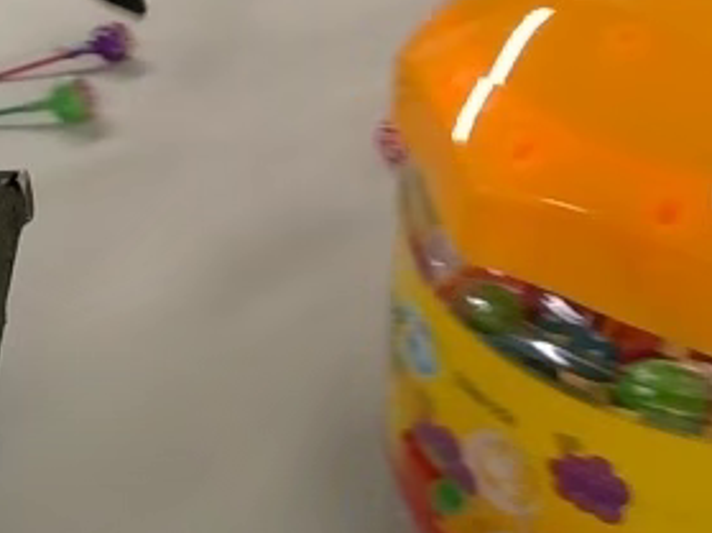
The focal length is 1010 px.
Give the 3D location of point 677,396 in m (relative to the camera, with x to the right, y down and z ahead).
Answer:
(0.062, 0.025, 0.200)

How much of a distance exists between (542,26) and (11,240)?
0.150 metres

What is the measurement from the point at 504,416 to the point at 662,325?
0.050 metres

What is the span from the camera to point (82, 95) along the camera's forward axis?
1.835 ft

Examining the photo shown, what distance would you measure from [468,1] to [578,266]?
0.083m

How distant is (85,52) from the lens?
0.606m

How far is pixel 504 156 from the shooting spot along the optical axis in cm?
20.3

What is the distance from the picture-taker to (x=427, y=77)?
0.229 m

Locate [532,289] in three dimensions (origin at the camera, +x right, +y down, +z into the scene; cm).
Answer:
(3.6, 0.4, 20.8)

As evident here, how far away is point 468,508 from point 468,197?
8.8cm

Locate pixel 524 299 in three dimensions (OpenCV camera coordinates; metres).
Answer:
(0.034, 0.006, 0.211)

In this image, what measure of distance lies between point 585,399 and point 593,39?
75 millimetres

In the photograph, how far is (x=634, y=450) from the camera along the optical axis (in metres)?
0.212

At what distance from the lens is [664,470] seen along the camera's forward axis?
212 mm

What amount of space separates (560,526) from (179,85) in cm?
41.2

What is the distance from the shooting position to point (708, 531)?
219 millimetres

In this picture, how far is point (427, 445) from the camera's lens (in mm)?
264

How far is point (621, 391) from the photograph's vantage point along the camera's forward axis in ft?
0.676
